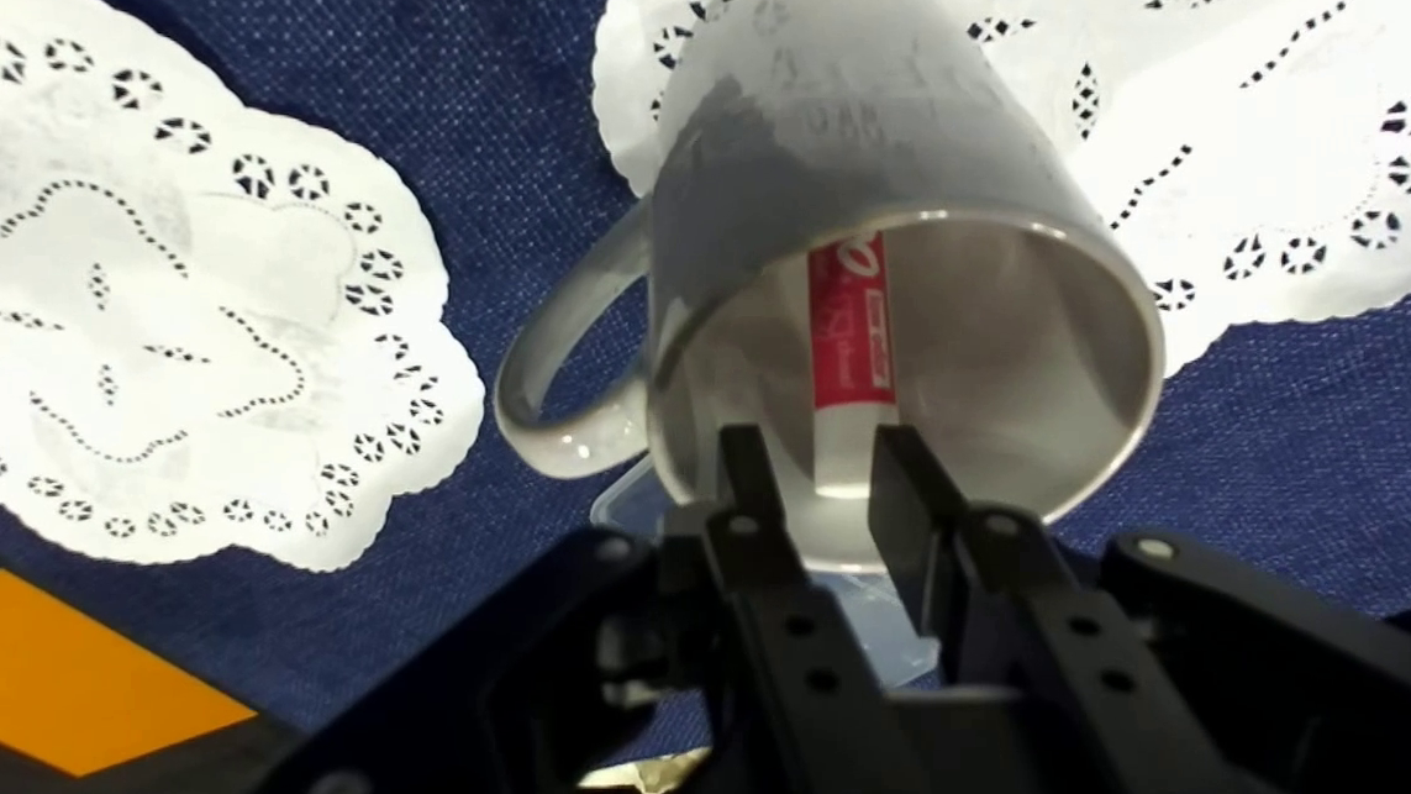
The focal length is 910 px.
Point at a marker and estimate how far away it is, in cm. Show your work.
Pixel: (849, 321)
Endpoints: (811, 366), (893, 364)
Apparent span = √((893 - 811)² + (366 - 364)²) = 82 px
True span ≈ 1.5 cm
Depth = focal length · true span / apparent span = 910 · 1.5 / 82 = 16.6 cm
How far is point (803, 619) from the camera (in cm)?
9.9
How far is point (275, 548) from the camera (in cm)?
37.1
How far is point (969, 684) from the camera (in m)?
0.119
